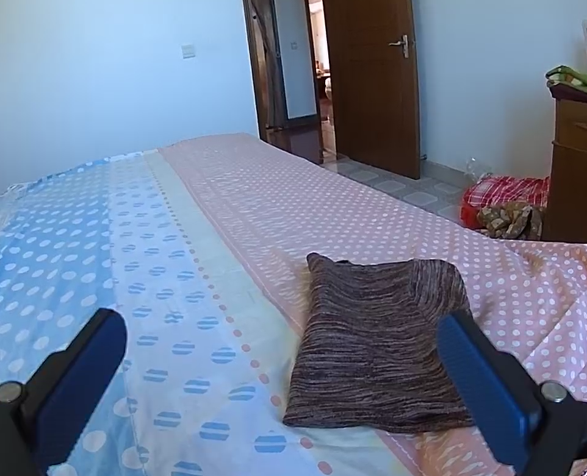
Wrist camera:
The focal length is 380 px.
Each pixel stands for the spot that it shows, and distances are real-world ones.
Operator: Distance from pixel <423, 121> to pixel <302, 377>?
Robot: 2.363 metres.
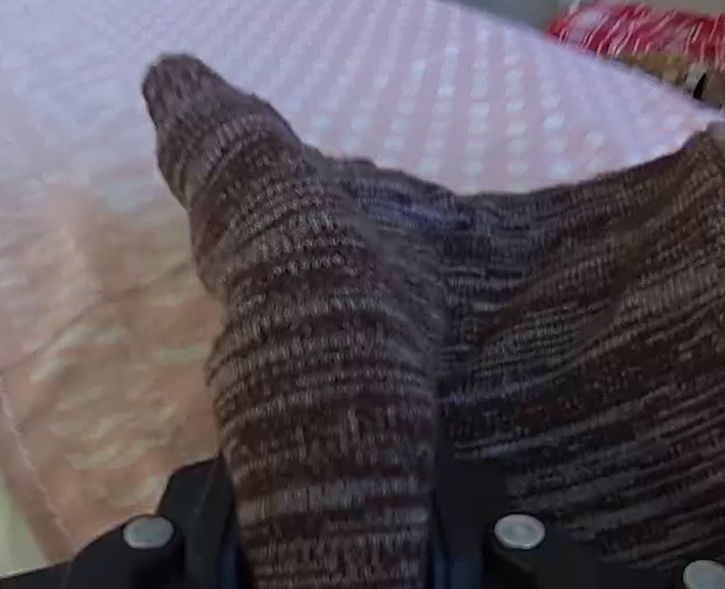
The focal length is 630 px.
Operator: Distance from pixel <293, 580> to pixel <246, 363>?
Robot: 0.030 metres.
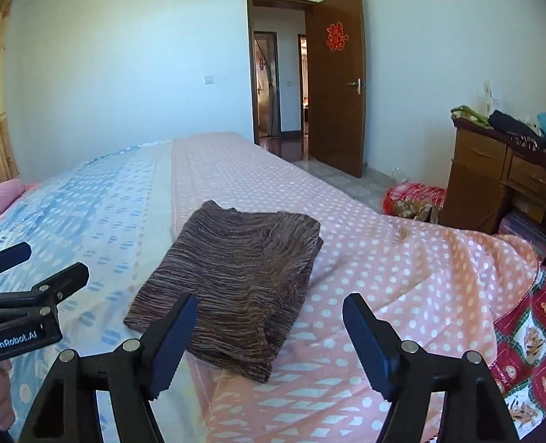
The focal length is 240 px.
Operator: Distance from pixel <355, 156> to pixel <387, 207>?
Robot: 0.882 metres.
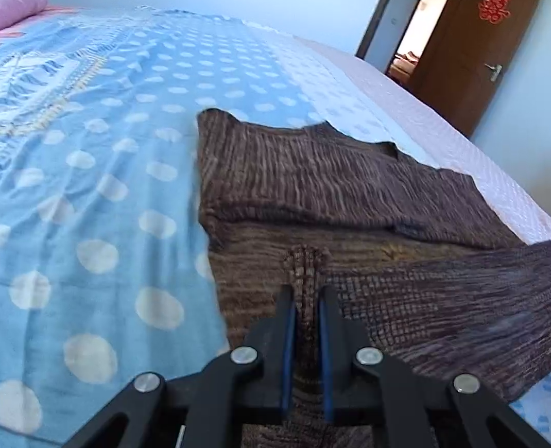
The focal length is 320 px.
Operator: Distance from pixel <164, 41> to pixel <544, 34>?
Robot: 2.514 metres.
